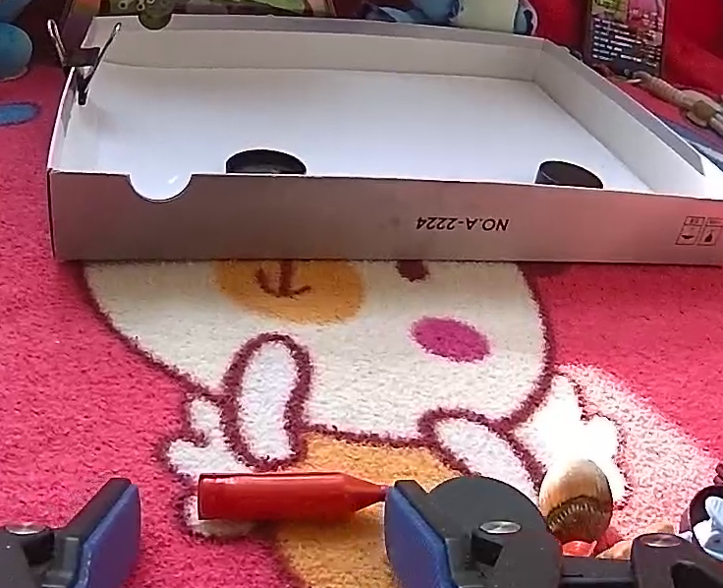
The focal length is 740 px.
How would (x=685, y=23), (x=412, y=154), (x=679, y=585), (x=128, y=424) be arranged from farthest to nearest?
1. (x=685, y=23)
2. (x=412, y=154)
3. (x=128, y=424)
4. (x=679, y=585)

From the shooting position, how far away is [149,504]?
0.166 metres

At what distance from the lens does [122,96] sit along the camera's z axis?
14.28 inches

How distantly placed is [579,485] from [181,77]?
325 mm

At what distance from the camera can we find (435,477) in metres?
0.190

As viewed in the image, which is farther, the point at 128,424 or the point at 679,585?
the point at 128,424

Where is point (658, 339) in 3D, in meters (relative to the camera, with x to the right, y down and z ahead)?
(0.113, 0.016, 0.262)

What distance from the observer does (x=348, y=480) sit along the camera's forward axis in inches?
6.64

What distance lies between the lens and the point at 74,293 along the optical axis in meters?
0.228

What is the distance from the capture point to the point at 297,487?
16.5cm

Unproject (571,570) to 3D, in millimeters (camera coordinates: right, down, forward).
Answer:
(31, 39, 96)

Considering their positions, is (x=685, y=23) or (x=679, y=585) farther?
(x=685, y=23)

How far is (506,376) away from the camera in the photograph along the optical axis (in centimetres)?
22.8

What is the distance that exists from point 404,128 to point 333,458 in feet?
0.757

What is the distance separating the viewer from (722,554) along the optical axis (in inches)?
6.87

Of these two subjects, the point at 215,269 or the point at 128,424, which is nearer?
the point at 128,424

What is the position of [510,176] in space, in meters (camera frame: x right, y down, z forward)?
(0.073, -0.057, 0.349)

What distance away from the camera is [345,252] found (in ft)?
0.859

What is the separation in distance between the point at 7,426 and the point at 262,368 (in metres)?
0.075

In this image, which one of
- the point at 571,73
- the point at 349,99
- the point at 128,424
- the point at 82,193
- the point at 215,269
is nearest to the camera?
the point at 128,424

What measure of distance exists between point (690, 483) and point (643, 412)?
0.100 feet

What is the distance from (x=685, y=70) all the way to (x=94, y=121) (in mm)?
491

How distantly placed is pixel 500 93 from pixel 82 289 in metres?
0.310
